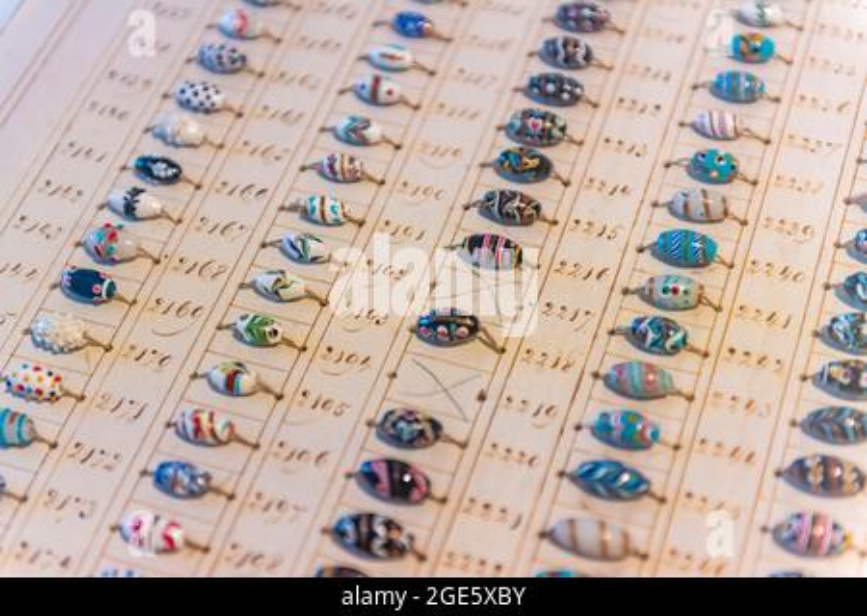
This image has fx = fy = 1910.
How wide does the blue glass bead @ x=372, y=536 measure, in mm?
10 mm
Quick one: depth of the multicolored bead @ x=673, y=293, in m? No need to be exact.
0.46 m
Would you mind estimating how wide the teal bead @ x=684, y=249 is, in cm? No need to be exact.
1 cm
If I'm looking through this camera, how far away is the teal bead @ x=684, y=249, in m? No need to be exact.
0.47 m
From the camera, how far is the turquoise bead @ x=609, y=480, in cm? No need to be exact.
43 cm
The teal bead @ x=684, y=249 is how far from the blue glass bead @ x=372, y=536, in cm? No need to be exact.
11 cm
